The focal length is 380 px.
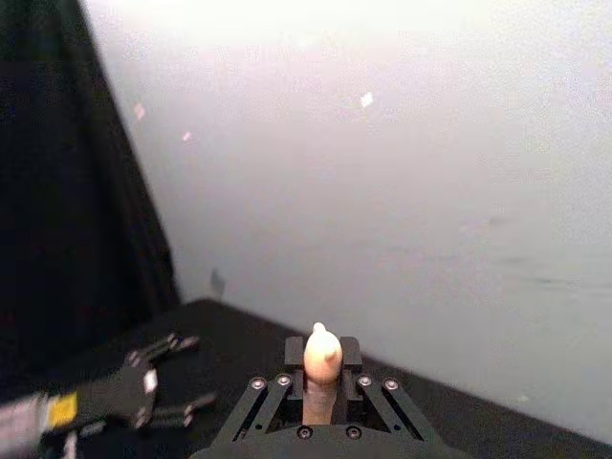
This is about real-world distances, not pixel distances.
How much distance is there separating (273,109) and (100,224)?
604 mm

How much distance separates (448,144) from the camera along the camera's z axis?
0.38 metres

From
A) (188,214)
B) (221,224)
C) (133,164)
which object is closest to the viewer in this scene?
(221,224)

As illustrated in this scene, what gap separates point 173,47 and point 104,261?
1.779 feet

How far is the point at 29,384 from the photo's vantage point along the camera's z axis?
727mm

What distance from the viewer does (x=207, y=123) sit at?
67.0 centimetres

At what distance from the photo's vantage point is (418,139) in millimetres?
400

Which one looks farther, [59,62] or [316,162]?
[59,62]

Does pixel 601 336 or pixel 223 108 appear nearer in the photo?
pixel 601 336

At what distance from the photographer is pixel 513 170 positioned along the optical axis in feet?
1.13

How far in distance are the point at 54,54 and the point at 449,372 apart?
1007mm

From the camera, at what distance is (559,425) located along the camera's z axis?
0.39 metres

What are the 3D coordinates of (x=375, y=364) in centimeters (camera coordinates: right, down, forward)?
(10.2, 19.2, 53.5)

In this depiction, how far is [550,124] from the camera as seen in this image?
0.31 meters

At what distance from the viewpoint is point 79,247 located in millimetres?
883

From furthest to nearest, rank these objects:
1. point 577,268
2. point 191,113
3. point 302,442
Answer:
point 191,113, point 577,268, point 302,442

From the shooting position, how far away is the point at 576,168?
310 mm

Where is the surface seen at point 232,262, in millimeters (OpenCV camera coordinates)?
(-146, 67, 776)

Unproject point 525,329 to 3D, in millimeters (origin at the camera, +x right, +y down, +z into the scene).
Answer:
(229, 103, 386)

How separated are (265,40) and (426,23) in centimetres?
23.7

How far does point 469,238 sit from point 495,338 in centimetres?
11.9

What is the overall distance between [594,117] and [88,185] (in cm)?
95.4

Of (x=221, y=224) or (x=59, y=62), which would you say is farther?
(x=59, y=62)
